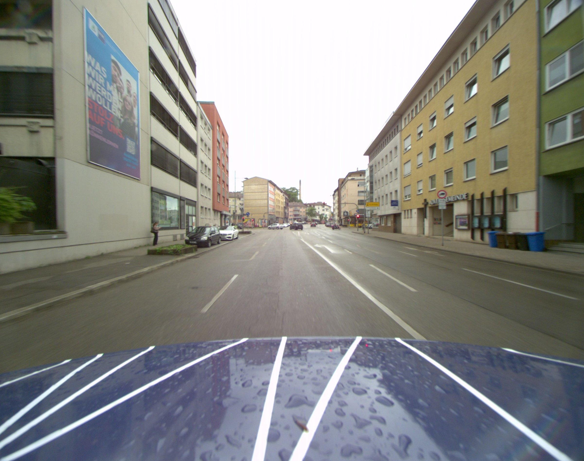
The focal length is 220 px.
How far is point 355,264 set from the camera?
341 inches

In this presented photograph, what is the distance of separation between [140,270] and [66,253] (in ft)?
11.4

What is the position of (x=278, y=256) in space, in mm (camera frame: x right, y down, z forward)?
(-733, 1333, 11362)

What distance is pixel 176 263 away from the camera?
9.59 meters

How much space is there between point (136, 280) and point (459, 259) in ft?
44.6

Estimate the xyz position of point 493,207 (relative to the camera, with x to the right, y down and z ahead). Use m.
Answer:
(12.53, -1.47, 14.21)

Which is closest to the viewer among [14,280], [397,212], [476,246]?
[14,280]

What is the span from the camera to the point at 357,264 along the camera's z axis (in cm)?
880

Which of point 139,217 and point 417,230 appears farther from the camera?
point 417,230

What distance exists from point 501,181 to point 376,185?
26.5 meters

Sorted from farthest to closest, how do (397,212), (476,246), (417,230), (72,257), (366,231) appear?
(366,231) → (397,212) → (417,230) → (476,246) → (72,257)

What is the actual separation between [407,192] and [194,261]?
25.8 meters

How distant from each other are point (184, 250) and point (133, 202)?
4.87 m

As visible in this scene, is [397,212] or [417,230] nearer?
[417,230]

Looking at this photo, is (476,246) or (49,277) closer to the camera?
(49,277)

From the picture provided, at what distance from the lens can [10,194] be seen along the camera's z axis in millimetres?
7133

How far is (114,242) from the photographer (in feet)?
36.8

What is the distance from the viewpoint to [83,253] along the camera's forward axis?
9.29 metres

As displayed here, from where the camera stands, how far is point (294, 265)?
8.98 meters

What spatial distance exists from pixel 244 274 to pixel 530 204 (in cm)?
1508

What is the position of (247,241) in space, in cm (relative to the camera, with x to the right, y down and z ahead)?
(-445, 104, 2189)

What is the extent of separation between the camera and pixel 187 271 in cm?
825

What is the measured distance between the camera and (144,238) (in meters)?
13.9
